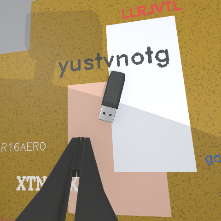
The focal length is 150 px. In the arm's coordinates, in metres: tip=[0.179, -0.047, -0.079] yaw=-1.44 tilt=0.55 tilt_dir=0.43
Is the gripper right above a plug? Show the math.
Plug: pixel (112, 96)
Spot straight below the gripper: (81, 140)
Offset right in the image ≈ 0.027 m
Offset up in the image ≈ 0.036 m
Image right, in the arm's axes = (cos(yaw), sin(yaw)) = (cos(-1.44), sin(-1.44)) = (0.130, -0.991)
Image up, in the arm's axes = (-sin(yaw), cos(yaw)) = (0.991, 0.130)
Move = offset right · image right + offset up · image up = 0.027 · (0.130, -0.991) + 0.036 · (0.991, 0.130) = (0.039, -0.022) m
New position = tip + move = (0.179, -0.047) + (0.039, -0.022) = (0.218, -0.069) m
Distance to move = √(0.039² + (-0.022)²) = 0.045 m
Lined up (within 0.02 m)? 0.045 ≥ 0.02, so no
